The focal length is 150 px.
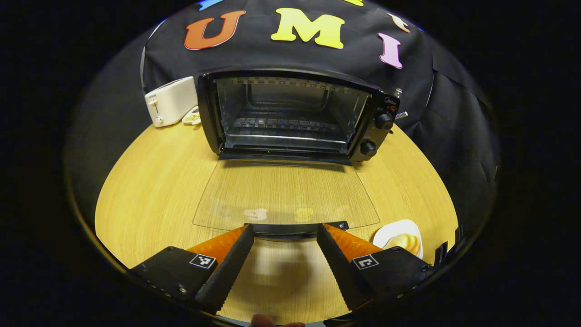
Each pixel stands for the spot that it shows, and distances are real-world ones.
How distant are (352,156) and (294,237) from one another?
0.195 meters

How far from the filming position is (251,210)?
0.209m

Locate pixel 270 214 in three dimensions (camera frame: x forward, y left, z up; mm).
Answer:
(208, 29, -79)

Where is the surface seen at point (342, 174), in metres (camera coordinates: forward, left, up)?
(0.278, -0.107, -0.014)

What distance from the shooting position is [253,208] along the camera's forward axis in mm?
211

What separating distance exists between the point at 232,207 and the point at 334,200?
168 millimetres

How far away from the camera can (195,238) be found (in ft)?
0.522

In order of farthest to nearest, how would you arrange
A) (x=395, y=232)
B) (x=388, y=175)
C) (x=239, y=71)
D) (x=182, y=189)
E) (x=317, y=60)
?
(x=317, y=60), (x=388, y=175), (x=182, y=189), (x=395, y=232), (x=239, y=71)

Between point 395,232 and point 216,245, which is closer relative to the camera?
point 216,245

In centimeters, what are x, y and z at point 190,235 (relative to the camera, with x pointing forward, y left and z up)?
(15.9, 15.2, -11.8)

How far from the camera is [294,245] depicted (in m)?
0.177

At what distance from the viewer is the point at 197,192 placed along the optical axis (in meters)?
0.215

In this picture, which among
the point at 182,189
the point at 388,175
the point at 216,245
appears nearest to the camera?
the point at 216,245

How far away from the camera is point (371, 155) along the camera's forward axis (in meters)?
0.245

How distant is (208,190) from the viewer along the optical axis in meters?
0.223

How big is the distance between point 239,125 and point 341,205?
0.266 meters

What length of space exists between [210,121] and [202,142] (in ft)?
0.459

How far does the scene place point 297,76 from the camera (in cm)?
15.3

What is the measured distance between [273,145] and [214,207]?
6.35 inches

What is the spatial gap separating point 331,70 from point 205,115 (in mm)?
605

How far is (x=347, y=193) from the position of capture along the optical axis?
0.248 m

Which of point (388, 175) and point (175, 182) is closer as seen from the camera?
point (175, 182)
